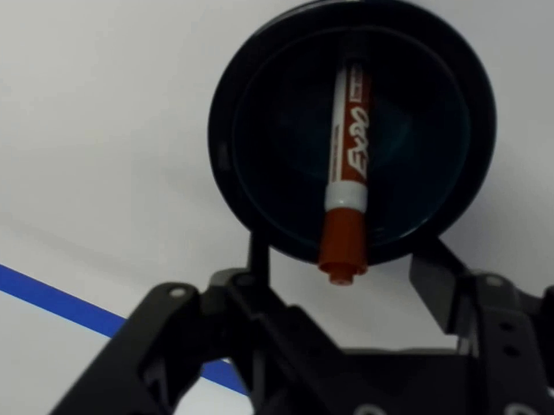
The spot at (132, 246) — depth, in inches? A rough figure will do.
about 11 in
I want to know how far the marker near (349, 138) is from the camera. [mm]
about 178 mm
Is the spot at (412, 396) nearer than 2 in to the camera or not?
no
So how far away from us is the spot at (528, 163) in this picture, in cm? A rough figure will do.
about 24 cm
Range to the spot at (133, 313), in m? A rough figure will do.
about 0.11 m
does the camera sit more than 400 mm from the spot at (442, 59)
no
